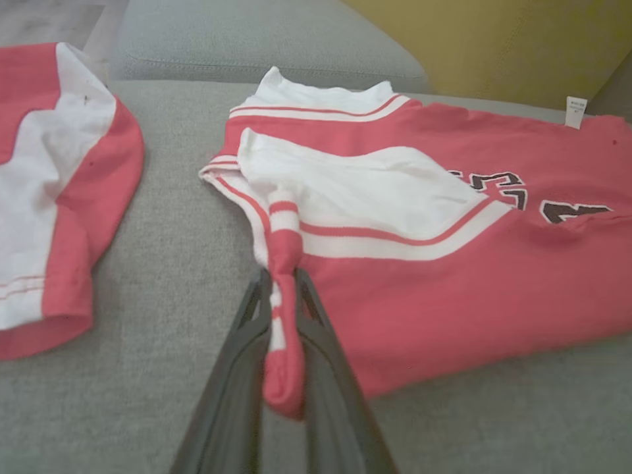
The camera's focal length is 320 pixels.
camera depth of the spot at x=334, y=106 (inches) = 11.5
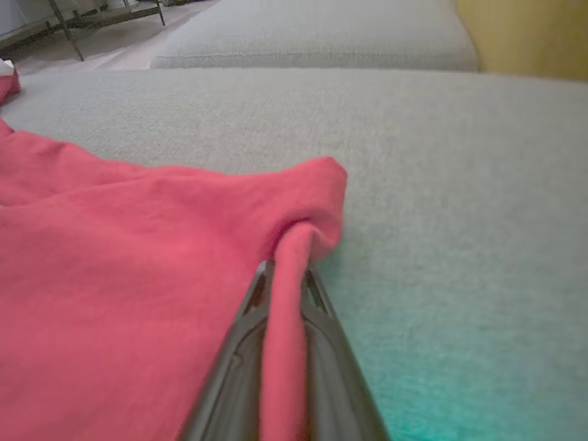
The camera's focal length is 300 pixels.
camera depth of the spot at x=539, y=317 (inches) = 4.1
